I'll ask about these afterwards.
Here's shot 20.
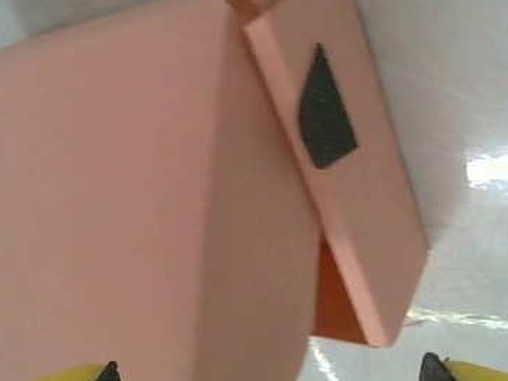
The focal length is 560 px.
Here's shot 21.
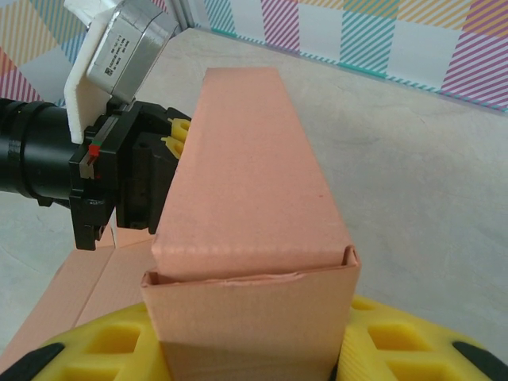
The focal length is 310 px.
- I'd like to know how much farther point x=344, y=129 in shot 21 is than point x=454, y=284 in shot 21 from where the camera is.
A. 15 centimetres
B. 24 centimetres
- A
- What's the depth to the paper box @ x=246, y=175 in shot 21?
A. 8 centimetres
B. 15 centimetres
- A
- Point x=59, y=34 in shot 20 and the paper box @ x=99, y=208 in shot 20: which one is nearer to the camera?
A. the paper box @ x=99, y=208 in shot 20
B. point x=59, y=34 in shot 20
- A
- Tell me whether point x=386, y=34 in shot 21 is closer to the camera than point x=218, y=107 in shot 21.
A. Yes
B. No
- B
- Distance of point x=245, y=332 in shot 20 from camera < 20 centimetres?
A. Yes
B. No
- A
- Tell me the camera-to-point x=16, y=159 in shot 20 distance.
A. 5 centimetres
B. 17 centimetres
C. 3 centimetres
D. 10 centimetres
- B
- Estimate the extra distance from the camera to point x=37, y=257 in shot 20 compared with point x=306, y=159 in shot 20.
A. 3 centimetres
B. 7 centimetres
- A
